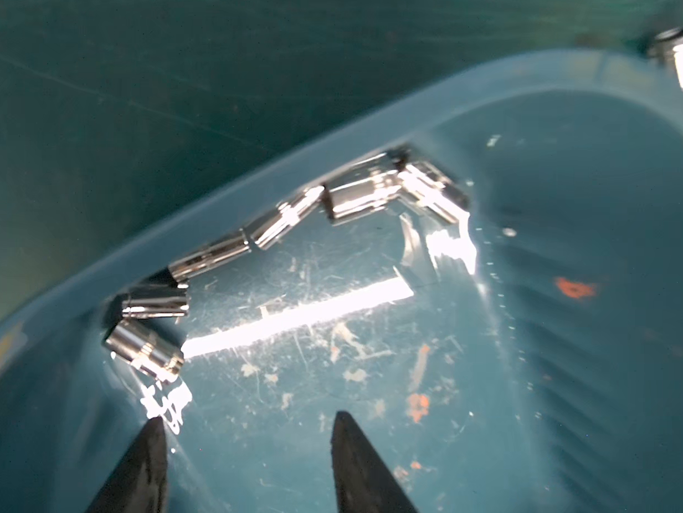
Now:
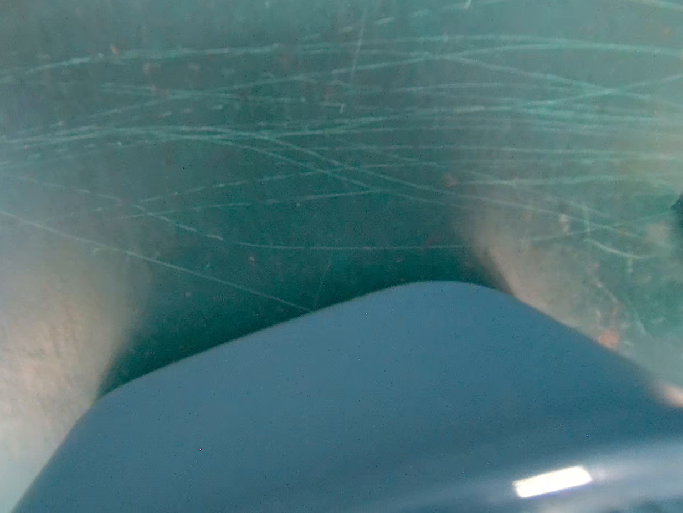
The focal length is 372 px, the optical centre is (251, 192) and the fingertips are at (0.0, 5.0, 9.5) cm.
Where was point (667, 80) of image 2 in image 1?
out of view
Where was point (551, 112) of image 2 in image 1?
out of view
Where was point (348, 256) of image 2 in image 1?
[314, 105]
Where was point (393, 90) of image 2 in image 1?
out of view
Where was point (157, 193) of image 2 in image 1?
[153, 46]
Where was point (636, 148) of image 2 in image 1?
[526, 12]
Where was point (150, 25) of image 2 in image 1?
out of view
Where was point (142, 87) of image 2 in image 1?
out of view
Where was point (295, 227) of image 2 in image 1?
[270, 78]
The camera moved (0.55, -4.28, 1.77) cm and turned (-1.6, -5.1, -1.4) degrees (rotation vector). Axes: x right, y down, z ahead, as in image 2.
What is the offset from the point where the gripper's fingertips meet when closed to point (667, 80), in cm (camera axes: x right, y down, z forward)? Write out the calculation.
In image 1: out of view, so can't triangulate
Depth by eye ~ 8.1 cm
Right of the camera ~ 9.1 cm
Down from the camera ~ -2.3 cm
Offset = (right, down, depth) - fingertips = (9.1, -2.3, 8.1) - (0.0, 5.0, 9.5) = (9.1, -7.3, -1.4) cm
Would the fingertips close on that exact spot? no
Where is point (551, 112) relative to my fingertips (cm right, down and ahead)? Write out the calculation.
In image 1: out of view, so can't triangulate
Depth by eye ~ 8.4 cm
Right of the camera = (x - centre x) * depth / focal length = (551 - 251) * 8.4 / 372 = 6.8 cm
Down from the camera = (y - centre y) * depth / focal length = (112 - 192) * 8.4 / 372 = -1.8 cm
Offset = (right, down, depth) - fingertips = (6.8, -1.8, 8.4) - (0.0, 5.0, 9.5) = (6.8, -6.8, -1.1) cm
Would the fingertips close on that exact spot? no
